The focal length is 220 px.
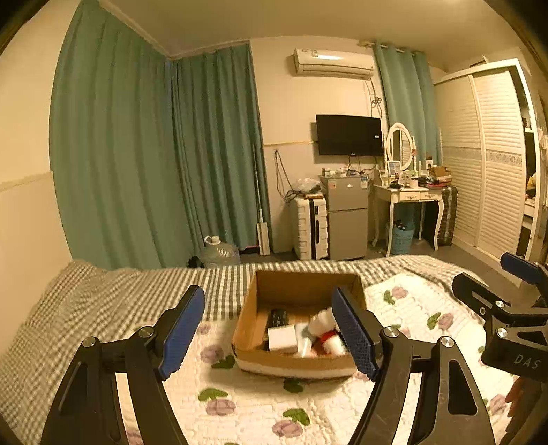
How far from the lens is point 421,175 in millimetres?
1903

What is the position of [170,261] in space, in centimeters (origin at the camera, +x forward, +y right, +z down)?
(169.5, -90.5, 33.3)

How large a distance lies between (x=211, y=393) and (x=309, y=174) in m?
2.094

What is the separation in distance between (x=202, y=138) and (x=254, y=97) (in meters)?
0.698

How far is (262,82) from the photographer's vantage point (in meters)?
1.912

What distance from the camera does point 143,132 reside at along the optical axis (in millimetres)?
1391

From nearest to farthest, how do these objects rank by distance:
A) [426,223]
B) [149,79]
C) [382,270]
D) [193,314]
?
[193,314] → [382,270] → [149,79] → [426,223]

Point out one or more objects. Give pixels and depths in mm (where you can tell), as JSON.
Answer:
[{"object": "bed stand green curtains", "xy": [171, 162], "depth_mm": 1929}, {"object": "dressing table", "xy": [408, 197], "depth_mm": 1740}, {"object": "white block", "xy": [282, 338], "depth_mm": 341}, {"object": "green checked sheet", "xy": [111, 298], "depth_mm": 473}, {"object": "wardrobe", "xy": [498, 162]}, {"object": "suitcase", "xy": [310, 228], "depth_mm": 1874}]

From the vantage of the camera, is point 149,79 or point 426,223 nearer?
point 149,79

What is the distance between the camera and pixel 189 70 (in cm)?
183.5

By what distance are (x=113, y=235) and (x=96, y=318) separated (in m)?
0.871

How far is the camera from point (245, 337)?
13.79 inches

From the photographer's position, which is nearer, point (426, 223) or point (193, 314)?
point (193, 314)

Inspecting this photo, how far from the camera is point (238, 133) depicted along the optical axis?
208.4 cm

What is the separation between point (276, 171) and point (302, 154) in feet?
1.058

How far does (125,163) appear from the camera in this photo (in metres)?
1.176

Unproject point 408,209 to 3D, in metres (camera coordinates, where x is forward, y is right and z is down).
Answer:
(2.111, 1.542, -0.162)

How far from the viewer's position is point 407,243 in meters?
1.878
